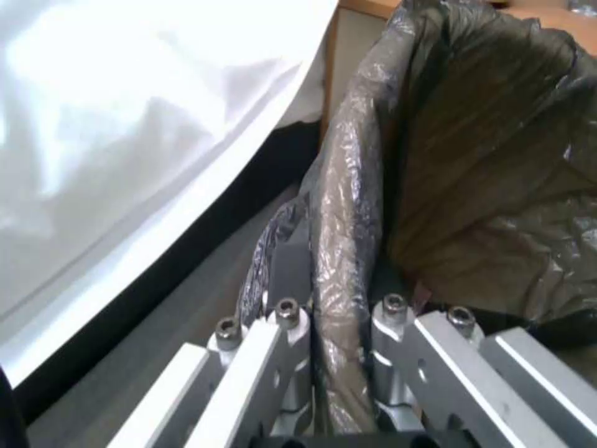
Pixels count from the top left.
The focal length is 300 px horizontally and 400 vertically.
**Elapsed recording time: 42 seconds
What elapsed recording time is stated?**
The stated elapsed recording time is 42 seconds.

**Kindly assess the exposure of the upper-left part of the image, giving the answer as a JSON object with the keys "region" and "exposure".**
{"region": "upper left", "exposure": "overexposed"}

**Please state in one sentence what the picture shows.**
The picture shows a robotic or hand-held gripper positioned around a gathered edge of dark, translucent plastic film, beside a white surface.

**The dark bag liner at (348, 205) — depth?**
About 4.3 in

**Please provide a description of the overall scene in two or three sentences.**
A metallic gripper with two sets of jaws extends from the bottom edge of the image, with a bunched strip of dark, translucent plastic between them. The plastic continues upward and spreads out across the right side. On the left, a bright white sheet-like surface lies above a black band and a grey area.

